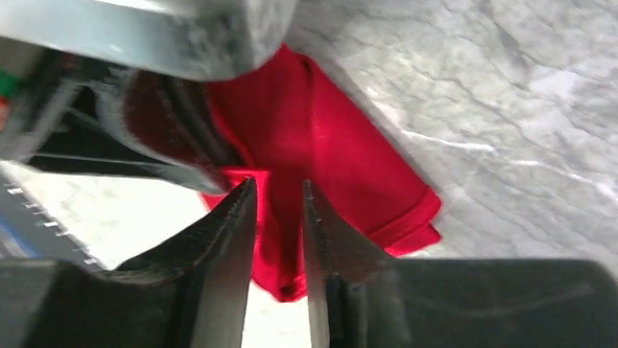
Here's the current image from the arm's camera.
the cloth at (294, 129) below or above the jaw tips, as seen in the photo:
above
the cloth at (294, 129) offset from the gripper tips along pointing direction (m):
0.027
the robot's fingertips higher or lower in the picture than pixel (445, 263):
higher
